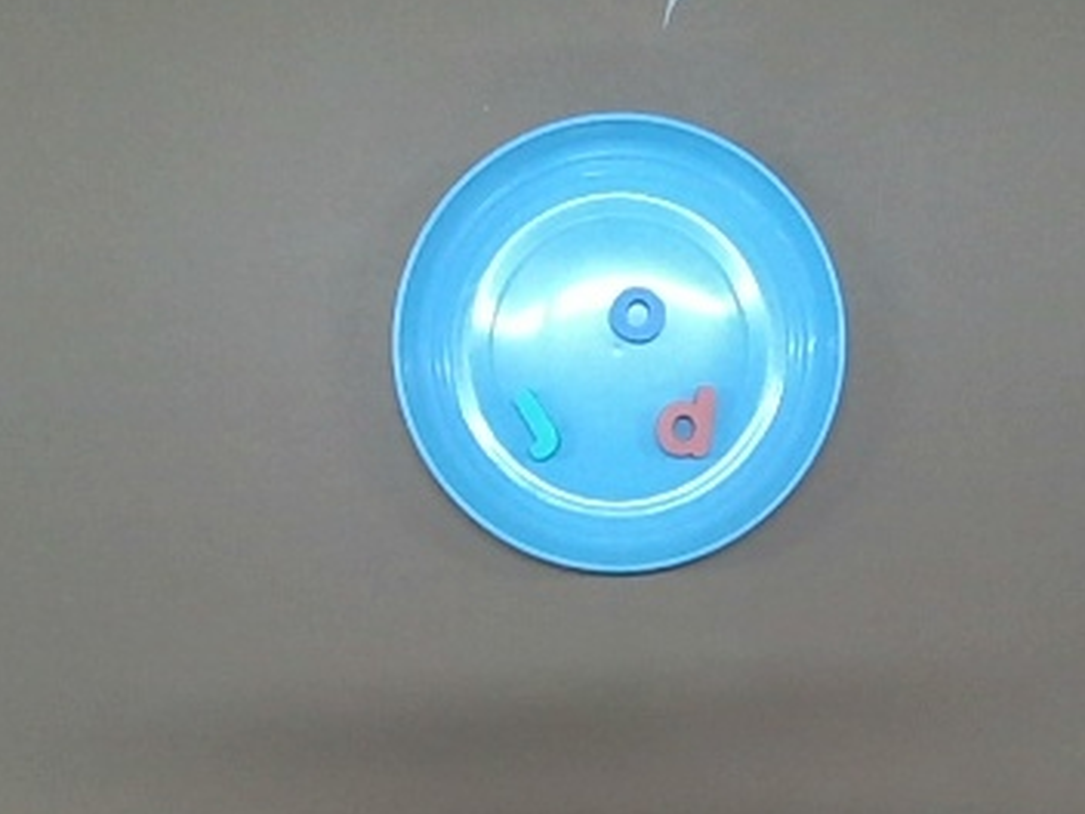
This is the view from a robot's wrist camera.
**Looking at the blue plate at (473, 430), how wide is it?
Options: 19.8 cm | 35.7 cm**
19.8 cm

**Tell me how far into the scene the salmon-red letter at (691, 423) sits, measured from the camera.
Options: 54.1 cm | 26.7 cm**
54.1 cm

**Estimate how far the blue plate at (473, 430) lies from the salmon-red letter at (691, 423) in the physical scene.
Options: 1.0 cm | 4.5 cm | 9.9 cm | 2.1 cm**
9.9 cm

